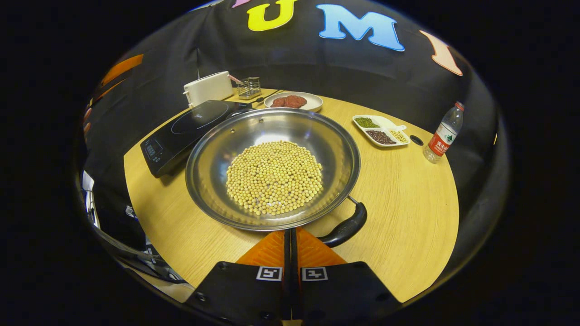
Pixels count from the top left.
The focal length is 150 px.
the surface at (406, 216) ↔ the surface at (266, 191) distance = 10 in
the surface at (176, 164) z distance from camera = 10 in
dist the surface at (256, 237) to the surface at (176, 164) = 10 in
range to the surface at (308, 172) = 10 in
the surface at (406, 216)/the surface at (310, 87) farther from lens = The surface at (310, 87)
farther one between the surface at (266, 191) and the surface at (302, 87) = The surface at (302, 87)
camera-to-surface at (256, 237) distance = 7 in
